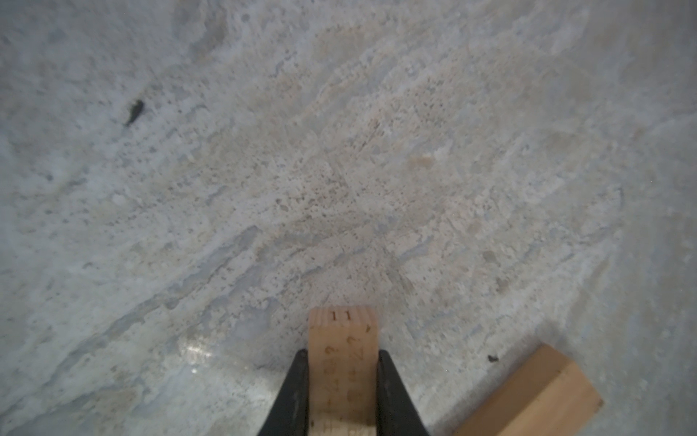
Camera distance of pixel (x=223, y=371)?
3.7 in
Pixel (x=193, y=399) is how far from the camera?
3.7 in
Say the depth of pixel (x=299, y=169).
3.5 in
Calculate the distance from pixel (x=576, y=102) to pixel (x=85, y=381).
8.4 in
